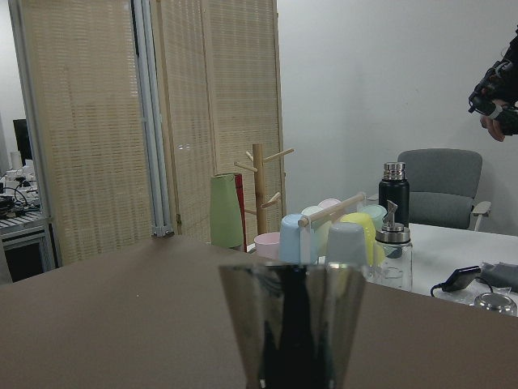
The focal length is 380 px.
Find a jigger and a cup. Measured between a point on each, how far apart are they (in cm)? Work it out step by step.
Jigger: at (294, 312), depth ≈ 16.0 cm
Cup: at (267, 242), depth ≈ 78.5 cm
Offset across the image ≈ 4.7 cm
Depth offset = 78.5 − 16.0 = 62.5 cm
Distance = √(offset across the image² + depth offset²) = √(4.7² + 62.5²) = 62.7 cm
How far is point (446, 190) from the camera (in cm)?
208.1
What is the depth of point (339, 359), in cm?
16.9
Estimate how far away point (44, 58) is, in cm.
113.1
